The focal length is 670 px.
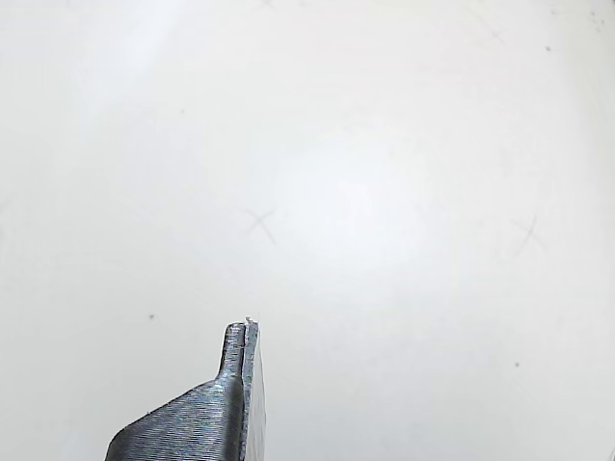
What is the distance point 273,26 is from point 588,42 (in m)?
0.162

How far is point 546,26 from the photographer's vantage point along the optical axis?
302 mm

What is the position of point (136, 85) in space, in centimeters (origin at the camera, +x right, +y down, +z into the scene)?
(-7.1, -6.0, 25.9)

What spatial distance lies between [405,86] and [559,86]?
78 mm

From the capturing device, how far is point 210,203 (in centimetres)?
24.2

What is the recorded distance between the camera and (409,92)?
27.2 cm

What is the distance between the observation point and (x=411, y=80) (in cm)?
27.5

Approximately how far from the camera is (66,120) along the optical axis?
0.818 ft

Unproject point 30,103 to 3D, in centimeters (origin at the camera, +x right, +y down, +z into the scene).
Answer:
(-11.7, -5.3, 25.1)

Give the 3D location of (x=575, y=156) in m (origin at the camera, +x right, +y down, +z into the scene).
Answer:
(0.118, -0.033, 0.270)

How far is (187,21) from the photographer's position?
27.6 centimetres

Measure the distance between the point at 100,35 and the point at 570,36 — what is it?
228 millimetres

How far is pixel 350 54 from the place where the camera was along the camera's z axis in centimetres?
27.7

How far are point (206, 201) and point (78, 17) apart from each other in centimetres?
11.4

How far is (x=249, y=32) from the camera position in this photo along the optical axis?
0.276 metres

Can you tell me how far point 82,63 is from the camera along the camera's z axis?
0.261 meters

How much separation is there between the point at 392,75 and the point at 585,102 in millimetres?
96
